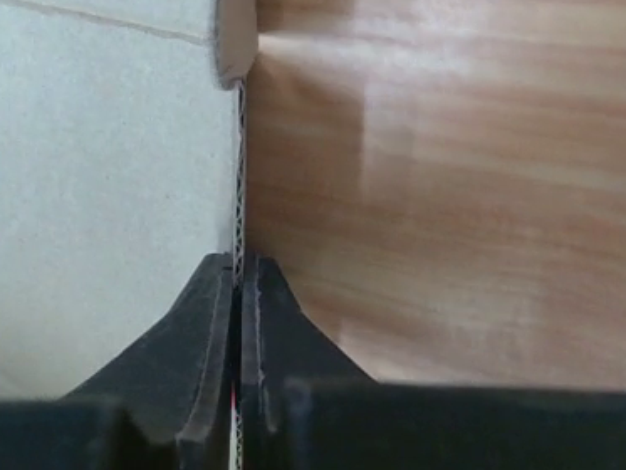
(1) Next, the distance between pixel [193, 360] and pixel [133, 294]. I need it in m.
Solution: About 0.090 m.
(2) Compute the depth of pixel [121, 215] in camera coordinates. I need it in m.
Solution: Pixel [121, 215] sits about 0.164 m away.
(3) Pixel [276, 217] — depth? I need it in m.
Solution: It's roughly 0.144 m from the lens.
